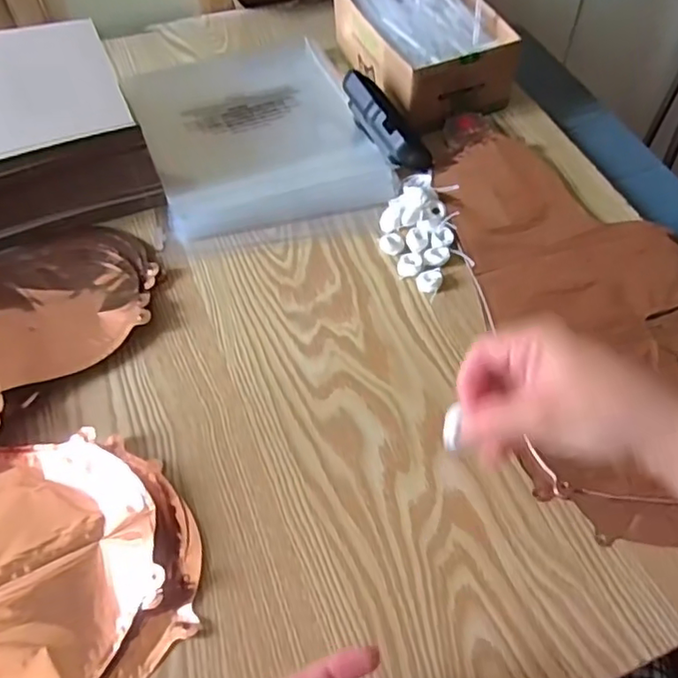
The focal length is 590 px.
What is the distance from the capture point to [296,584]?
363mm

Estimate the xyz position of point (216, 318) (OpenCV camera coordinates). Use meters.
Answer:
(-0.098, -0.015, 0.496)

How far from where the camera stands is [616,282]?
0.48 m

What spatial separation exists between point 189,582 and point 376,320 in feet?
0.79

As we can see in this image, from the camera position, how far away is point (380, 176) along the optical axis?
22.71 inches

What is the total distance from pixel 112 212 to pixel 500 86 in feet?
1.30

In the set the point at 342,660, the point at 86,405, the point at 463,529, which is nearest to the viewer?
the point at 342,660

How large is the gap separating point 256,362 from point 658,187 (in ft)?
1.49

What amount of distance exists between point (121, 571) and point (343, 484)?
5.83 inches

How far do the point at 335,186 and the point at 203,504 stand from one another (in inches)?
12.84

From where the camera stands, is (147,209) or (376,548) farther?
(147,209)

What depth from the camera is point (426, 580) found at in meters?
0.36

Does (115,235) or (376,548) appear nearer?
(376,548)

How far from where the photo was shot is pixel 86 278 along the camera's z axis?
0.52 m

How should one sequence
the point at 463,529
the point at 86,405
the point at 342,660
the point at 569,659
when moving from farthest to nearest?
the point at 86,405 > the point at 463,529 > the point at 569,659 > the point at 342,660

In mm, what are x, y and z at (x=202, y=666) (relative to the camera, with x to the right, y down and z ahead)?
(-80, 193, 337)

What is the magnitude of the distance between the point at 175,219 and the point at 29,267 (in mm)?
126

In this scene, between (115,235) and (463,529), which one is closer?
(463,529)

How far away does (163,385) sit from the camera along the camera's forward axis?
18.03 inches

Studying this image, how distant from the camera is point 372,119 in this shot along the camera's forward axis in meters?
0.57

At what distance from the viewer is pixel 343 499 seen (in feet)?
1.29

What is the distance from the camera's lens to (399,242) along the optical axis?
1.733 ft

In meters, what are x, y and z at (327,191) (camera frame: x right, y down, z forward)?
(-0.008, -0.137, 0.578)
